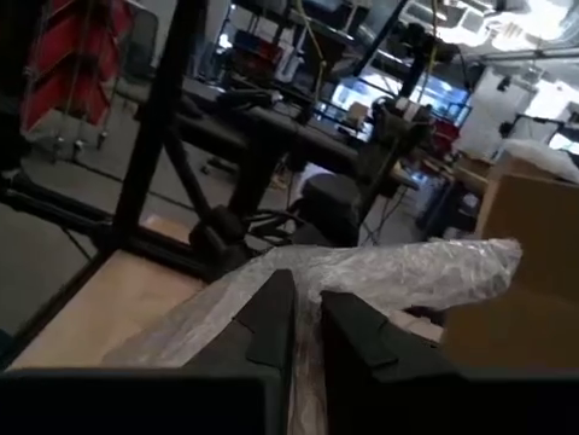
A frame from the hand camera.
Would you say the surface at (270,177) sits under 70 inches away from the camera? Yes or no? Answer: Yes.
depth from camera for the surface at (481,51) Answer: 196.2 inches.
Tell me the depth offset from the surface at (282,303) to the surface at (557,308). Answer: 12.7 inches.
Measured from the camera, is the surface at (99,213) farther than the surface at (504,40)? Yes or no? Answer: No.
Distance of the surface at (475,143) from the lens? Answer: 207.0 inches.
How much distance lies between the surface at (99,213) and the surface at (504,40), point to point? Answer: 212.6 inches.
How far is the surface at (282,303) located from the surface at (557,308)? Answer: 16.6 inches.
